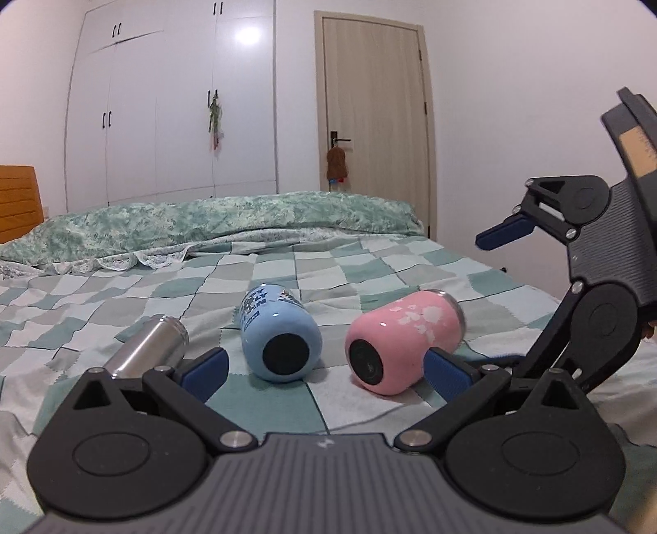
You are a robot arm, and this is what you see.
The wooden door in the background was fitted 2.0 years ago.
(1) The blue cup @ <279, 333> to the bed @ <370, 267>, how far, in cm?
Solution: 40.4 cm
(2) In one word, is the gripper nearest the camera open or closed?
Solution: Open
(3) Can you tell me whether the wooden door @ <374, 123> or the pink cup @ <400, 341> is closer to the camera?
Solution: The pink cup
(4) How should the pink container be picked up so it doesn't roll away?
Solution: Close the jaws evenly around the middle of its rounded body and lift gently.
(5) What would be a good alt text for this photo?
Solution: Black gripper jaws reach toward blue, pink and silver containers lying on a checked bedspread.
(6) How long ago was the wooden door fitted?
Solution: 2.0 years ago
